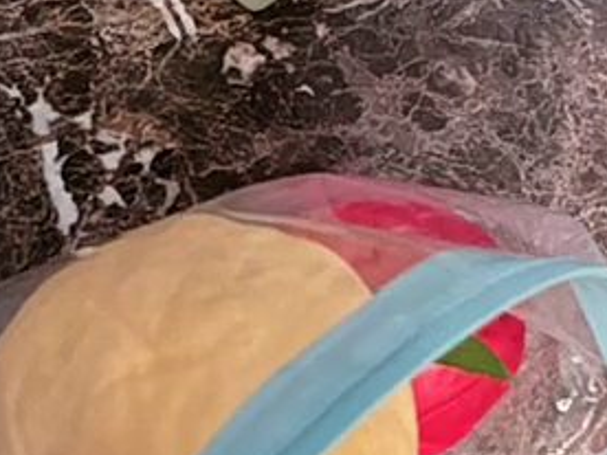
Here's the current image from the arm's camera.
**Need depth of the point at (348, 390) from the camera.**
7.8 centimeters

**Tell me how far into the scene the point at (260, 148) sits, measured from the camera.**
22.7 centimeters

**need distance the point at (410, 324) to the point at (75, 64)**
15.4 centimeters

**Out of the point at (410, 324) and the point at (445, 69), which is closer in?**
The point at (410, 324)

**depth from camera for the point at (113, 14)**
21.4 centimeters

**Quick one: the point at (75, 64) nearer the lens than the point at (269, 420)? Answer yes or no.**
No

